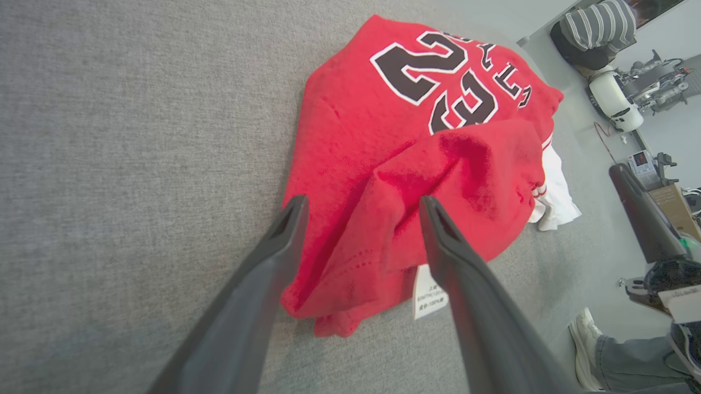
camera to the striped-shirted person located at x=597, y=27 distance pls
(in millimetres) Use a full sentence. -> The camera is separated from the striped-shirted person located at x=597, y=27 by 1893 millimetres.
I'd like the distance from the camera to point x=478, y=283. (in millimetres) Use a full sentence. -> Point x=478, y=283 has a depth from the camera of 72 millimetres.
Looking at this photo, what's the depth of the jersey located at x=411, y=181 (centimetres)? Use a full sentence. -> Seen from the camera, the jersey located at x=411, y=181 lies at a depth of 14.4 centimetres.
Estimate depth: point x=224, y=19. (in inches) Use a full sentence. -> Point x=224, y=19 lies at roughly 6.2 inches from the camera.
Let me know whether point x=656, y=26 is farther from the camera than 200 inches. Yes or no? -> no
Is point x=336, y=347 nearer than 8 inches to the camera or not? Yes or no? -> yes
